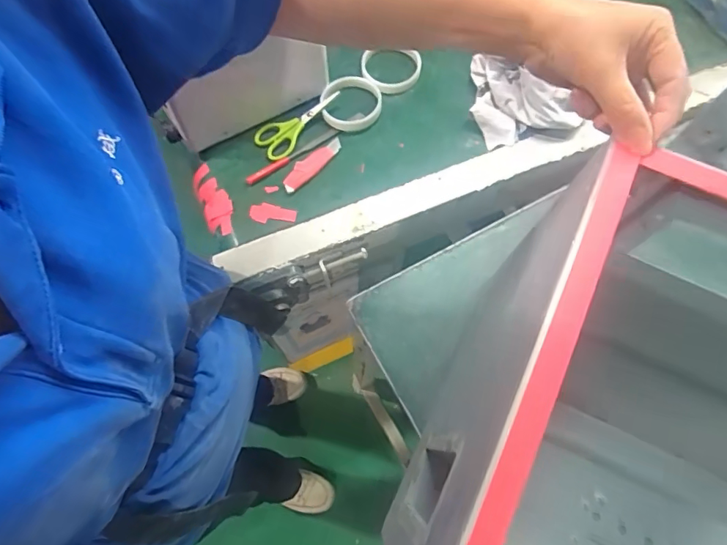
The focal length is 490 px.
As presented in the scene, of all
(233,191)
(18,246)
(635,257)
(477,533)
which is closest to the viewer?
(18,246)

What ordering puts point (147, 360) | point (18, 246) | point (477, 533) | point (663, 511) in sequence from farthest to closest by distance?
1. point (663, 511)
2. point (147, 360)
3. point (477, 533)
4. point (18, 246)

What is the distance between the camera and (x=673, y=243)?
13.94 inches

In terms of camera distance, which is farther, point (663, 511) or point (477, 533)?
point (663, 511)

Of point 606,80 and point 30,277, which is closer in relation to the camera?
point 30,277

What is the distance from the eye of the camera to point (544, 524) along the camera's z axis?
509mm

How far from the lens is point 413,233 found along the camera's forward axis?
25.27 inches

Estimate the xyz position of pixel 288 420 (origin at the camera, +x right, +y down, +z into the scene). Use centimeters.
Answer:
(-19.3, 38.2, 125.0)

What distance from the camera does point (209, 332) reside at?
1.454 feet

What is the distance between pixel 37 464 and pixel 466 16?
13.15 inches

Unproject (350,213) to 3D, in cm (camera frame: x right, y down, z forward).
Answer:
(-1.6, -7.4, 61.0)

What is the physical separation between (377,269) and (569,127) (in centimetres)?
31.1

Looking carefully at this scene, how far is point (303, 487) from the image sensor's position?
1133 mm

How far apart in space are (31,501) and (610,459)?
51.7 centimetres

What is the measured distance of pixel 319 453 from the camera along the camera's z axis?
121.6 centimetres

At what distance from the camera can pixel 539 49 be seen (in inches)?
11.73

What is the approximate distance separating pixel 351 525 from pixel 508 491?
42.03 inches

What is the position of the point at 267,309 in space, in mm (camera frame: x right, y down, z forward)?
(-113, 44, 572)

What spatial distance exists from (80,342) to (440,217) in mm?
474

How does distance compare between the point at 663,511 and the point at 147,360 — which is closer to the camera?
the point at 147,360

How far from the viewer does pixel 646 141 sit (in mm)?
285

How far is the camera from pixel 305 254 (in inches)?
23.09

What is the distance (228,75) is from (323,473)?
91.6 centimetres
